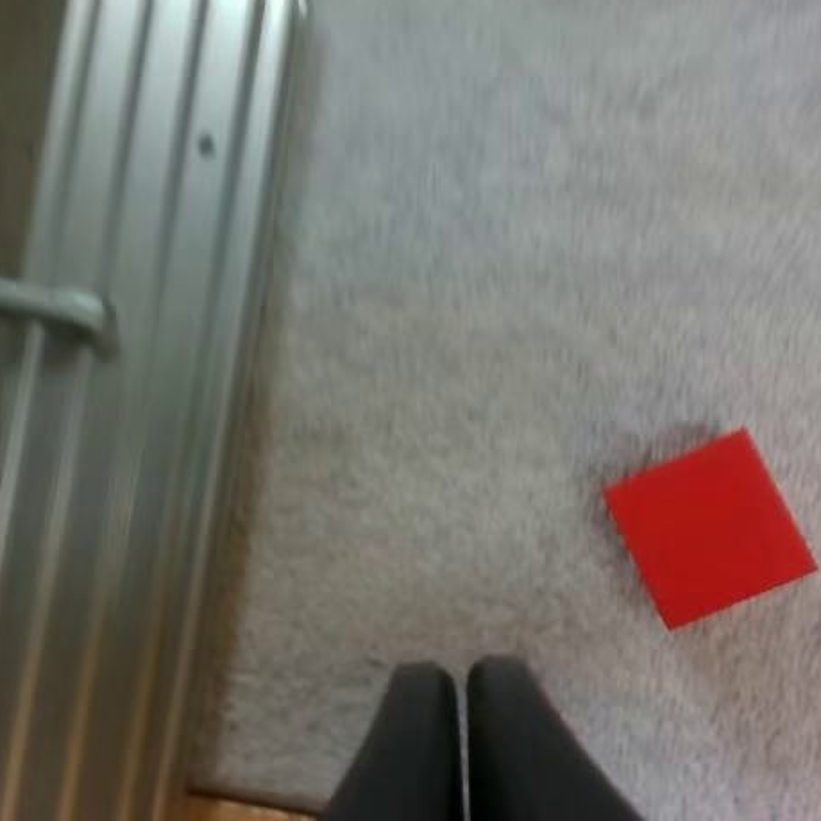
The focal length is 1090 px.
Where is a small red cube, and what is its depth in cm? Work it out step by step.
Location: (709, 526)
Edge pixels: (636, 565), (782, 494)
Size in the image = √((782 - 636)² + (565 - 494)²) = 162 px
True size ≈ 4.0 cm
Depth = focal length × true size / size in the image = 1090 × 4.0 / 162 = 26.9 cm
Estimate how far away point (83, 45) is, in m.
0.375
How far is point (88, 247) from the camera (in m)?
0.362
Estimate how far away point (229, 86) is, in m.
0.359
